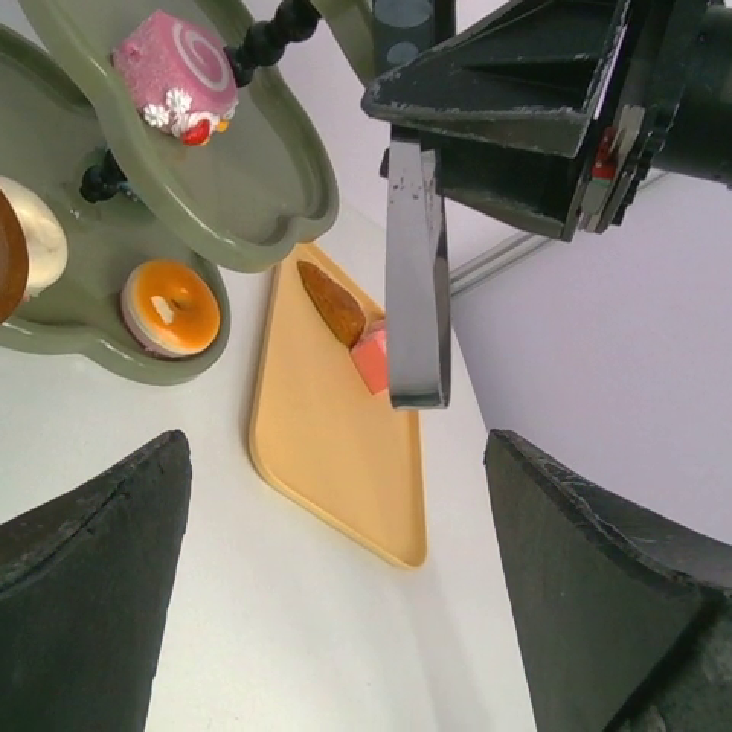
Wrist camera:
After going 55 cm forward, am I still short of the orange-yellow rectangular tray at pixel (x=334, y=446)?

No

Would a 10 cm advance of the TCP along its approach vector fall short of the pink swirl cake?

Yes

Could you work out how far sideways the hand must move to line up with the orange donut?

Left by 11.6 cm

